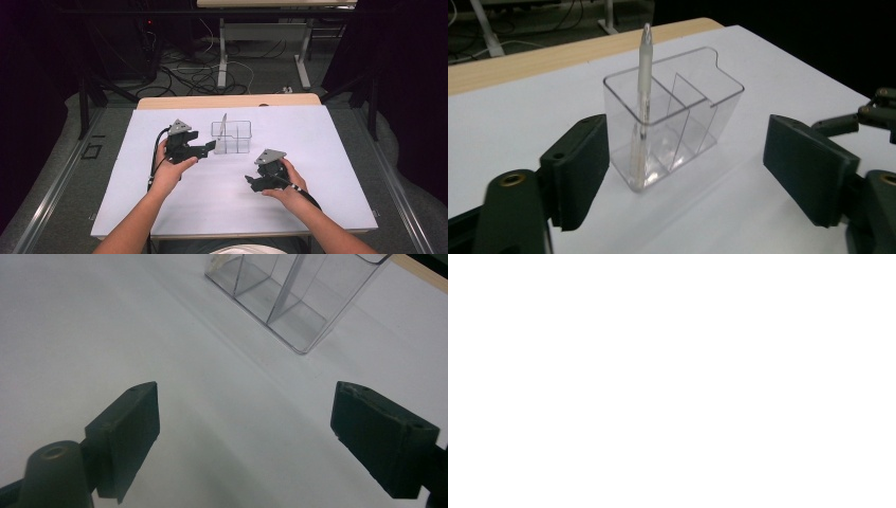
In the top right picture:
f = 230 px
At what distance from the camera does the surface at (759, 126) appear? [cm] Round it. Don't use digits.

thirty-three centimetres

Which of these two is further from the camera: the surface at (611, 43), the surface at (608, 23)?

the surface at (608, 23)

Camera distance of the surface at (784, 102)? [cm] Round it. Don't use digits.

thirty-eight centimetres

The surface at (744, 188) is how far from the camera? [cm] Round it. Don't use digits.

twenty-five centimetres

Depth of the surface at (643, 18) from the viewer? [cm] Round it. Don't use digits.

two hundred four centimetres

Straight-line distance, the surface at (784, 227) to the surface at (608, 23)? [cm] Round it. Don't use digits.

one hundred eighty-one centimetres

